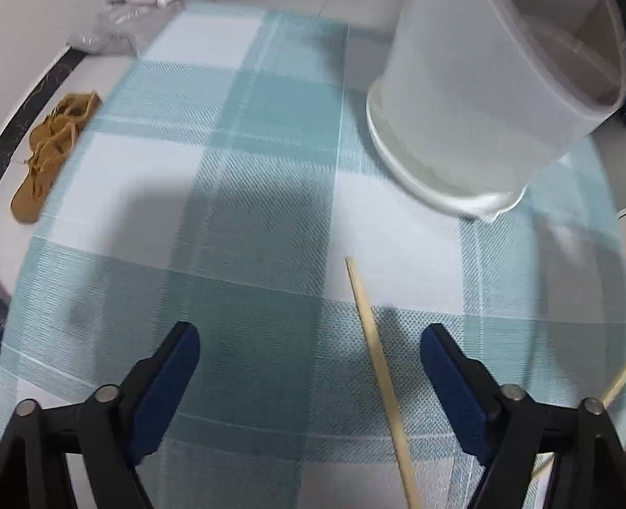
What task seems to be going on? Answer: The gripper seems to be picking up thin sticks, perhaps to put them in the container.
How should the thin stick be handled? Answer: Grip it gently near its middle so it doesn't snap or tip.
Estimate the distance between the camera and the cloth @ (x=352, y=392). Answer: Roughly 131 mm.
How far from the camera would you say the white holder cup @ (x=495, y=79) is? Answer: Roughly 85 mm.
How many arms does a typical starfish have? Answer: Five
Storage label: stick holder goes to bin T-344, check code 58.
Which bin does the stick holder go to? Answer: The stick holder goes to bin T-344.
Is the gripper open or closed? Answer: Open
